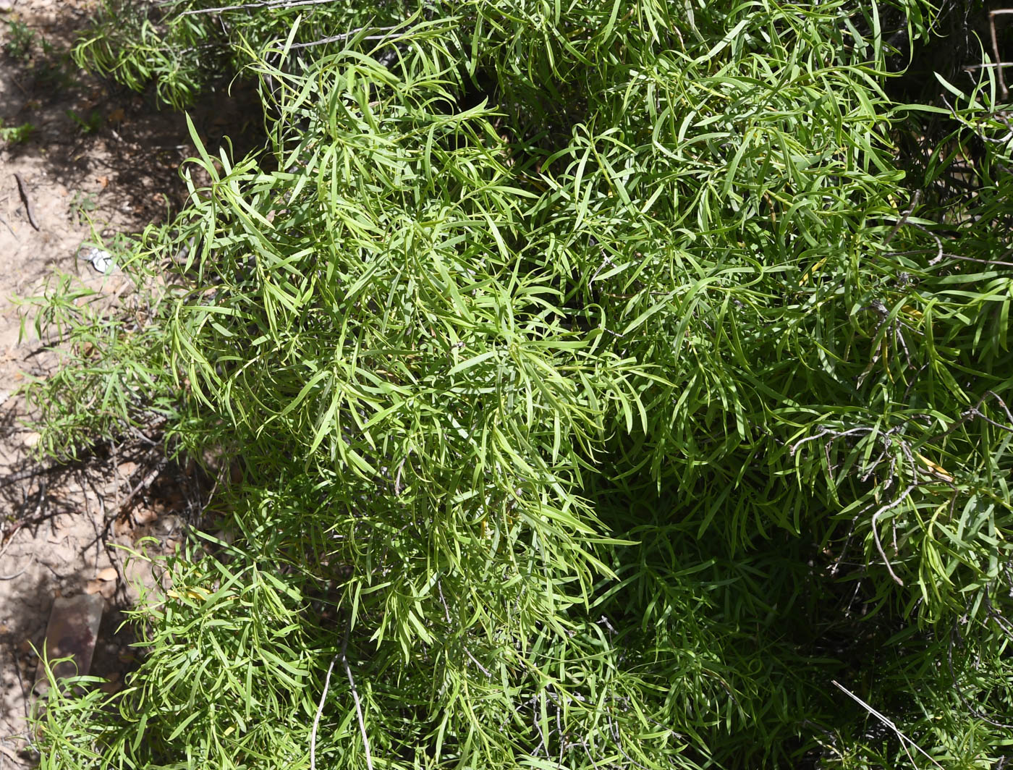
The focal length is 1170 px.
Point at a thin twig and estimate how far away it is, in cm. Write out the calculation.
Location: (347, 35)
Opposite edges: (289, 47), (399, 25)
Span in the image = sqrt((399 - 289)**2 + (47 - 25)**2) = 112 px
Real span ~ 9.8 cm
Depth = focal length * real span / span in the image = 1170 * 9.8 / 112 = 102.4 cm
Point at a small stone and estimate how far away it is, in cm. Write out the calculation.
Location: (71, 636)
Opposite edges: (43, 689), (88, 595)
Span in the image = sqrt((88 - 43)**2 + (689 - 595)**2) = 104 px
Real span ~ 12.4 cm
Depth = focal length * real span / span in the image = 1170 * 12.4 / 104 = 139.5 cm
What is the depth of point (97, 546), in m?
1.444
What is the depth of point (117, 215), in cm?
159.5
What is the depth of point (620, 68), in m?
1.031
